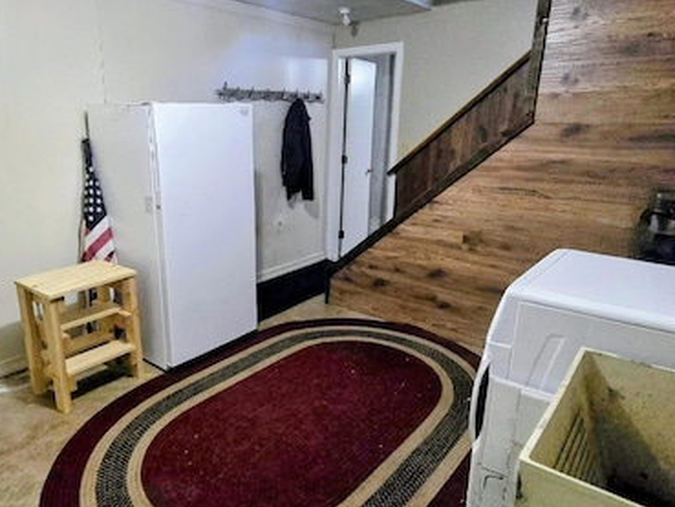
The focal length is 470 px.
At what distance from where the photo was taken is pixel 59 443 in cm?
206

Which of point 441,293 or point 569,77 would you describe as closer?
point 569,77

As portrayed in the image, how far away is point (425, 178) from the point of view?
4.07m

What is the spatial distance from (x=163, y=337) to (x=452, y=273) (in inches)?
74.6

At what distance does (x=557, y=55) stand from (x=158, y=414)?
9.31 feet

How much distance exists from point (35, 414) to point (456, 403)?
2.18 meters

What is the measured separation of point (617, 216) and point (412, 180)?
1.74m

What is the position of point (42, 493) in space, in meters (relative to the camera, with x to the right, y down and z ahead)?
(-1.20, 0.97, 1.79)

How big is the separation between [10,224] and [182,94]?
147 centimetres

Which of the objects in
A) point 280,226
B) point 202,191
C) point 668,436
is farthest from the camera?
point 280,226

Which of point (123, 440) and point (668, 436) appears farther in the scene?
point (123, 440)

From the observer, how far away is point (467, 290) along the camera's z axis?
10.6 ft

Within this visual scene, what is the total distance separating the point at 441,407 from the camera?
256 cm

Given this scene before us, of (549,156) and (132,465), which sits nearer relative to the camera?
(132,465)

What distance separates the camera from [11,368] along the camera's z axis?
2.54 metres

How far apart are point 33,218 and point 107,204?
1.35ft

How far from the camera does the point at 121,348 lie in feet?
8.22

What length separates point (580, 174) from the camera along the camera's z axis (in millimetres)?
2755

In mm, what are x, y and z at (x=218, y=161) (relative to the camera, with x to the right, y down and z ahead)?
(-728, -550, 2739)

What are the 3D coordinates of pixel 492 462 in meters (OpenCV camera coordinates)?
(0.40, 0.56, 1.33)

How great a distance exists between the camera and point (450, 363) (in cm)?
300

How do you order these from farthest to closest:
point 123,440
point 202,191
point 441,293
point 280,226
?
point 280,226, point 441,293, point 202,191, point 123,440

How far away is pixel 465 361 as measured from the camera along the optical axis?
3.03 metres
